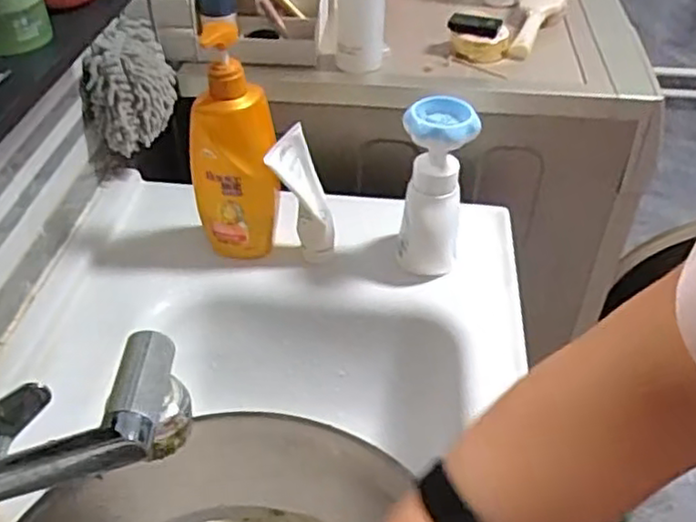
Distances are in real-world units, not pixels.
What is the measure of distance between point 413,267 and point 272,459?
279mm

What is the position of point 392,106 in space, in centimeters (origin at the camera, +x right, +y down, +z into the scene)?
(5.6, -19.8, 87.6)

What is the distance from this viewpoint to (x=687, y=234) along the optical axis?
3.371 feet

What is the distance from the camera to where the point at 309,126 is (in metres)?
0.908

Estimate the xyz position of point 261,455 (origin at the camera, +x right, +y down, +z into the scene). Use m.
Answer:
(-0.073, 0.165, 0.579)

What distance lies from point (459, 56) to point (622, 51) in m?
0.623

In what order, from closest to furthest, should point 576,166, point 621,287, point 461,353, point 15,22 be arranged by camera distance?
point 15,22
point 461,353
point 576,166
point 621,287

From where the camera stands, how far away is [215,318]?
0.762m

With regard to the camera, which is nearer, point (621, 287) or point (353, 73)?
point (353, 73)

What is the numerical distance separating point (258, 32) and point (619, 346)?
2.312 ft

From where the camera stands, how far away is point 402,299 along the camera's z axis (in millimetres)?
760

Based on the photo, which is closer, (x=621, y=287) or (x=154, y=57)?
(x=154, y=57)

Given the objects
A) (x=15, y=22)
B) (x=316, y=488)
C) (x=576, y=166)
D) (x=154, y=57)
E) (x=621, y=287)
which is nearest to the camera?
(x=15, y=22)

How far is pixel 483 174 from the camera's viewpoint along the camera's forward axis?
0.927 meters

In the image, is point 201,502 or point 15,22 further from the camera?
point 201,502

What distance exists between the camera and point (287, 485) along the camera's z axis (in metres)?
0.591

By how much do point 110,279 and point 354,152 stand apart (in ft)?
1.221

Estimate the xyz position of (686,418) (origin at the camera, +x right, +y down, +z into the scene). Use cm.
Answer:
(15.5, 7.3, 33.0)

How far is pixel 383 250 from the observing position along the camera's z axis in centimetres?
81.8

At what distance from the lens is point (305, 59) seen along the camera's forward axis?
0.901 m

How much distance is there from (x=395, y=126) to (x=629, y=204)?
0.319m

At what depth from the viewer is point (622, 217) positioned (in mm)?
931

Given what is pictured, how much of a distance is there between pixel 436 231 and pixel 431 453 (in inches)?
9.34
